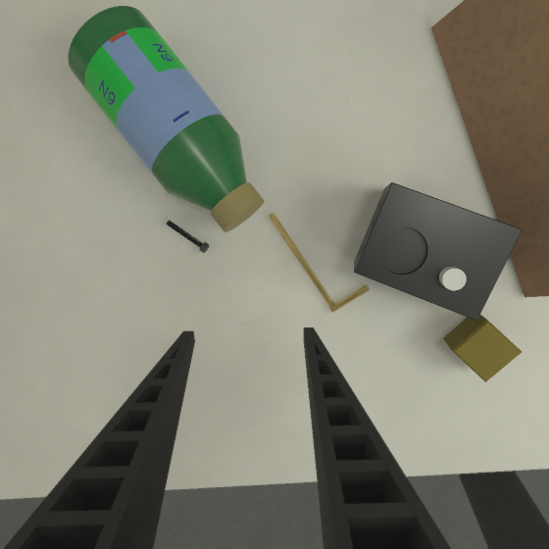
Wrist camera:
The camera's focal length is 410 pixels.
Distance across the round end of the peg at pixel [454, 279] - 0.011 m
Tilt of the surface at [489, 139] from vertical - 38 deg
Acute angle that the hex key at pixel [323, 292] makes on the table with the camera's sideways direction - 55 deg
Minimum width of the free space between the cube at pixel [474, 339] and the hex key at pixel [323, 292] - 0.054 m
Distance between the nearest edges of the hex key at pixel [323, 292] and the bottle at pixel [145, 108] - 0.011 m
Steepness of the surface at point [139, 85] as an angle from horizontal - 10 deg
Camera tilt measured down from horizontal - 76 deg
